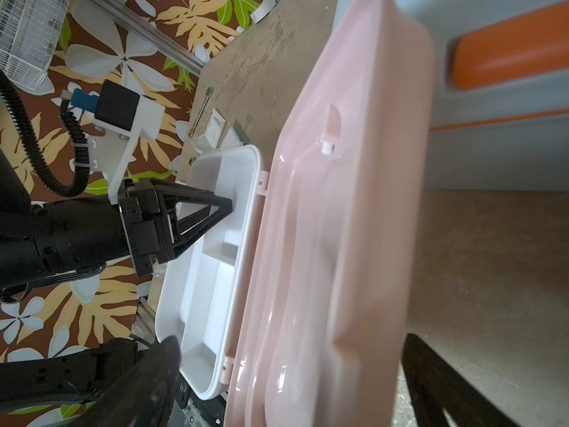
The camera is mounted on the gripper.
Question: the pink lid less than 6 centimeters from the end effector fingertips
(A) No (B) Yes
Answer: (B)

